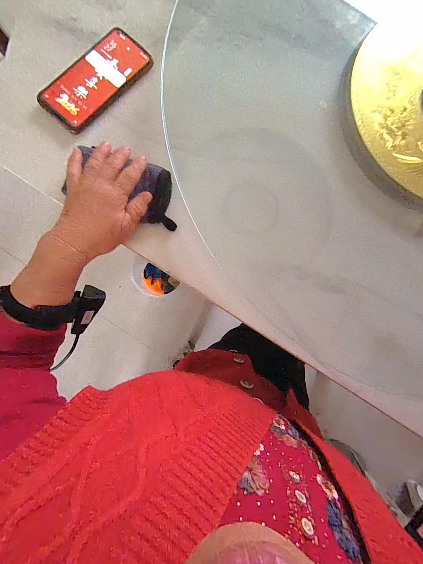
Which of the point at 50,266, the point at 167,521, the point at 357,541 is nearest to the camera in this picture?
the point at 167,521

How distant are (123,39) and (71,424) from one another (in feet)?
1.609

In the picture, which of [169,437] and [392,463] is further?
[392,463]

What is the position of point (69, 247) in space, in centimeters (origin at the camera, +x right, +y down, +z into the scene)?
(-16.1, -4.0, 24.9)

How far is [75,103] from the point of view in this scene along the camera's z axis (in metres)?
0.305

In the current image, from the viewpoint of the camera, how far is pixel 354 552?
172mm

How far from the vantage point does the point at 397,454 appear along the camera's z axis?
1.054m

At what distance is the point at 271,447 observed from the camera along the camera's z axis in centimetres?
23.2

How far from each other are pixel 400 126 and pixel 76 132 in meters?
0.464

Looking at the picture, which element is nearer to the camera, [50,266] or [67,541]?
[67,541]

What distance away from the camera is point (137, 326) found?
1.059 m

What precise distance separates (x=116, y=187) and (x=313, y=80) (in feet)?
1.132

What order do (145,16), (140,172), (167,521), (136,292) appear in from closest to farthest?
(167,521)
(140,172)
(145,16)
(136,292)

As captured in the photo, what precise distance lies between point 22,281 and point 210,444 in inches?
10.57

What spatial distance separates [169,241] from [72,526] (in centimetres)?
27.0

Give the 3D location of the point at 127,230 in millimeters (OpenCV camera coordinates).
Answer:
(-107, -66, 280)

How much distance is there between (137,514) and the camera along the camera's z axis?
14.5 centimetres

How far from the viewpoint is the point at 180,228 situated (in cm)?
30.8

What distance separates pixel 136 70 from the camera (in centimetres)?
31.8

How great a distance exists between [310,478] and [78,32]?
634mm

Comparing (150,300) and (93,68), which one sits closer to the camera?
(93,68)

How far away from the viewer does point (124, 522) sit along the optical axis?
140 millimetres

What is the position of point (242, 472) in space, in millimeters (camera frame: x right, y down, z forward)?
(27, 168, 192)
